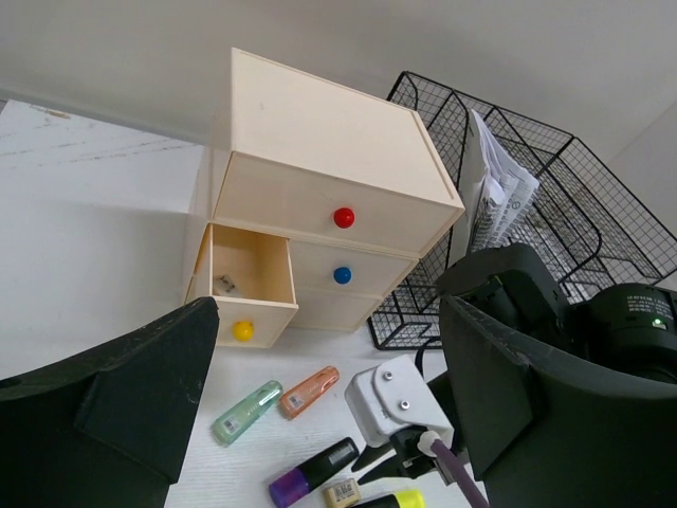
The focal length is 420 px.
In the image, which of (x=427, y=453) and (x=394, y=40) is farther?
(x=394, y=40)

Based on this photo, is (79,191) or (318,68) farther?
(318,68)

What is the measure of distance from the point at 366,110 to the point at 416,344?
0.33m

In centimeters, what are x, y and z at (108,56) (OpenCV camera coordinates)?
(-32.5, -28.3, 57.0)

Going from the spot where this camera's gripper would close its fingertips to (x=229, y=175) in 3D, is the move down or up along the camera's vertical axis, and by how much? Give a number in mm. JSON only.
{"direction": "up", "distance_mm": 83}

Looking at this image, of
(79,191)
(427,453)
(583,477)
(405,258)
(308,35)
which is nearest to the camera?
(583,477)

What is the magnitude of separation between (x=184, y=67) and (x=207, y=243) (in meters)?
0.37

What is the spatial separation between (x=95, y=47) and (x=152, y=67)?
0.237ft

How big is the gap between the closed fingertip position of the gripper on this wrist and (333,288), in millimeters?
323

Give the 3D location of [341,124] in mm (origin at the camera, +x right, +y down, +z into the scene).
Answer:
(0, -133, 405)

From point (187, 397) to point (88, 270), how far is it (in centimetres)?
40.7

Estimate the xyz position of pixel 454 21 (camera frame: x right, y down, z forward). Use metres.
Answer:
(0.170, -0.358, 0.616)

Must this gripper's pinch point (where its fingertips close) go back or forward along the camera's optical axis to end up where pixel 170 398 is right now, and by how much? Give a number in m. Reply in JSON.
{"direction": "back", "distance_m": 0.039}

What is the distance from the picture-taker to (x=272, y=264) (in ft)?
1.34

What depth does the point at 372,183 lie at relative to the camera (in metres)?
0.36

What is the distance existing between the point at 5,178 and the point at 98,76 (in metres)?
0.20

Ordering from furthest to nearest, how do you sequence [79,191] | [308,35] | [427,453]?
[308,35] > [79,191] > [427,453]

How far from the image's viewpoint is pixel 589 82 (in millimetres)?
741

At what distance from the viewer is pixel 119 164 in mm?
568

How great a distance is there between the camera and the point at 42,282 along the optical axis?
1.392 feet

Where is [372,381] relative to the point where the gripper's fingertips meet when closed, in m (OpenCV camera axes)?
(0.025, 0.057, 0.099)

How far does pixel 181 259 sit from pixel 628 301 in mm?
462

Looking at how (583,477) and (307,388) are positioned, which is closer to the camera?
(583,477)

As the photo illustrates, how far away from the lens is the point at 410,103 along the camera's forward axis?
698mm

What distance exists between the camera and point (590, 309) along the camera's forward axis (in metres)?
0.28

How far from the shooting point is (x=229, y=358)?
1.513 feet

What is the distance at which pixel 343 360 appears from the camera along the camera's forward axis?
526mm
